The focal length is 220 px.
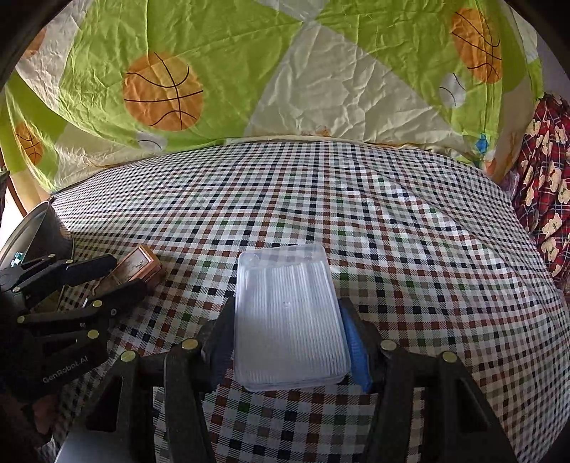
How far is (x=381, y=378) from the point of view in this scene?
0.198ft

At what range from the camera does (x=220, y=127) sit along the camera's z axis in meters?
0.315

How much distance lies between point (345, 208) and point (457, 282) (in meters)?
0.132

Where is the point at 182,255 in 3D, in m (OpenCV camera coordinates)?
(-0.093, 0.009, 0.179)

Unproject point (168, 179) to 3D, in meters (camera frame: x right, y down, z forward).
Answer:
(-0.179, -0.098, 0.283)

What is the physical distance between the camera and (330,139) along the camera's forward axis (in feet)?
1.092

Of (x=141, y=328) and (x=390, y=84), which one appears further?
(x=390, y=84)

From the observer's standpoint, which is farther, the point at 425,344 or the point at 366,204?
the point at 366,204

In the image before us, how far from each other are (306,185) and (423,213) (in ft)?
0.452

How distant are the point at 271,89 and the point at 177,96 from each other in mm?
152

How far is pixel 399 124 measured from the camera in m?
0.287

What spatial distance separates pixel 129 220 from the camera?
0.223 meters

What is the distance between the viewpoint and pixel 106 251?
0.610ft

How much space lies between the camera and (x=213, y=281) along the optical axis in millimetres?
160

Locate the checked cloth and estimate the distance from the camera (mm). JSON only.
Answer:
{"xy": [409, 249], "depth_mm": 174}

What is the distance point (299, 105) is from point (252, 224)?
0.720ft

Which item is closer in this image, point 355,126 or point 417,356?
point 417,356

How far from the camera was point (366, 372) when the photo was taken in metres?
0.066
